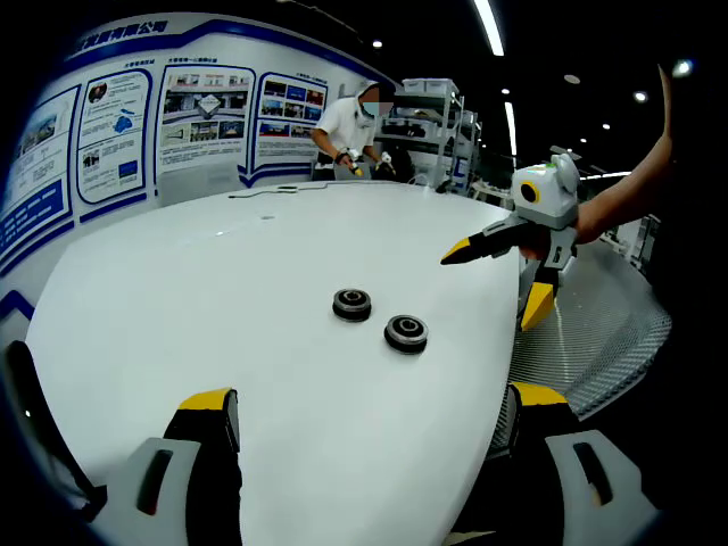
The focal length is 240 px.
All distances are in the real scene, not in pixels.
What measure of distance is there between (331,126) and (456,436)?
1716mm

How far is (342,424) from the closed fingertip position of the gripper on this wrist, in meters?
0.064

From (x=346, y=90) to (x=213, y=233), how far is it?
312.6 cm

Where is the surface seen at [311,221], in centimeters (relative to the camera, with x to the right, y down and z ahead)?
(-14.7, -14.9, 59.0)

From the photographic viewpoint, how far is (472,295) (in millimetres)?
341

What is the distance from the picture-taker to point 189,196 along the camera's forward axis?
81.4 cm

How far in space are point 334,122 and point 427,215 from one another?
1115 millimetres

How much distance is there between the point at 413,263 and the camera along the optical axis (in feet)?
1.383

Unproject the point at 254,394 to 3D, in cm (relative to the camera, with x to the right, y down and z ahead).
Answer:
(-9.2, 9.2, 16.2)

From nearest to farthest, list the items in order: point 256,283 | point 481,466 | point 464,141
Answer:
point 481,466 → point 256,283 → point 464,141

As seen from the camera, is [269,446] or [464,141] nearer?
[269,446]

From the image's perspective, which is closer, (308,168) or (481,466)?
(481,466)

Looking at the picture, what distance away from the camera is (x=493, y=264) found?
0.468 m

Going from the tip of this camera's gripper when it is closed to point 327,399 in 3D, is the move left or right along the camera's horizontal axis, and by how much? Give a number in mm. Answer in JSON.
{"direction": "left", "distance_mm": 36}

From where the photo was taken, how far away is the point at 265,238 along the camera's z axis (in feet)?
1.500

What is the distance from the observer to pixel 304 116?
88.14 inches

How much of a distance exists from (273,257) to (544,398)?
39.6 cm

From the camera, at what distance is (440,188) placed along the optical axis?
63.11 inches

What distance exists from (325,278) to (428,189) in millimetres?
1452

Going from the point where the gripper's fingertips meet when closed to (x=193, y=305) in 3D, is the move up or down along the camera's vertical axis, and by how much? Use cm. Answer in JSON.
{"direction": "up", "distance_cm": 2.6}

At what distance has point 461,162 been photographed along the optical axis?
3.191 meters

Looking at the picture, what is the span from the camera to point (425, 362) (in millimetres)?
218

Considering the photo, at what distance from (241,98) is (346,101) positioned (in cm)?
114.9

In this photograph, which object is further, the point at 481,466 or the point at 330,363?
the point at 330,363

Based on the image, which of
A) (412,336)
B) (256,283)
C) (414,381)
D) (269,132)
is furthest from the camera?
(269,132)

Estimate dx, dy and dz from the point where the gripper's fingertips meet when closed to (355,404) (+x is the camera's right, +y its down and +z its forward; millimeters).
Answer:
(-14, 39, 54)

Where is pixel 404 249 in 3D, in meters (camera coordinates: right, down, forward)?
(0.071, -0.060, 0.474)
